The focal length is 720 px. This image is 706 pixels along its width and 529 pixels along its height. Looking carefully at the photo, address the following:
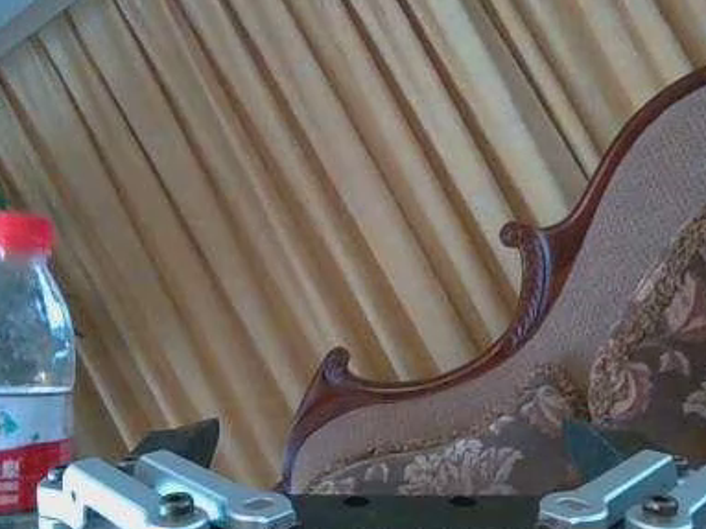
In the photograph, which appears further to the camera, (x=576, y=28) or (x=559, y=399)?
(x=576, y=28)

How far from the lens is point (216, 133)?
247.7 cm

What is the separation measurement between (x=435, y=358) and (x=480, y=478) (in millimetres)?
853

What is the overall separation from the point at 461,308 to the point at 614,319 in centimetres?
76.1

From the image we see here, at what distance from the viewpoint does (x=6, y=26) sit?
2.417 metres

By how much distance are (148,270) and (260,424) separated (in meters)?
0.688

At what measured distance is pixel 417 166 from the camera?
7.624 ft

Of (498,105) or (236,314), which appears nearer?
(498,105)

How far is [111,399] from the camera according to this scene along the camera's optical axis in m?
2.694

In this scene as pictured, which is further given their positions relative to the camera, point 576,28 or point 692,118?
point 576,28

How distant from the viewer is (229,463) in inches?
101.11

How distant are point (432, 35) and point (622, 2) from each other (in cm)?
57.0

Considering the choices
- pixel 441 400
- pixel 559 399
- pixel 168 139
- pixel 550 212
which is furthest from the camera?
pixel 168 139

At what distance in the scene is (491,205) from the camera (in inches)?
88.82

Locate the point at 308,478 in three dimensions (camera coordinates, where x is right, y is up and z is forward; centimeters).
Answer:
(-11.1, -54.5, 183.5)

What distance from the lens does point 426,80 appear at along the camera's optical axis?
225.7 centimetres

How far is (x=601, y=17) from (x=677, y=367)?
48.69 inches

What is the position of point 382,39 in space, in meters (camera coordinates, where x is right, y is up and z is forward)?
(0.095, 0.712, 2.284)

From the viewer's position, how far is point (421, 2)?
2.231 meters

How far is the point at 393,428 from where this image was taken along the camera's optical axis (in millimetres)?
1801

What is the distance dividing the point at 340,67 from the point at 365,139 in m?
0.248

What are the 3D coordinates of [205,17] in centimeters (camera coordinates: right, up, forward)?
(-49.5, 83.4, 243.4)

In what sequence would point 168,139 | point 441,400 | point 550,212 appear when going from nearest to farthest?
1. point 441,400
2. point 550,212
3. point 168,139
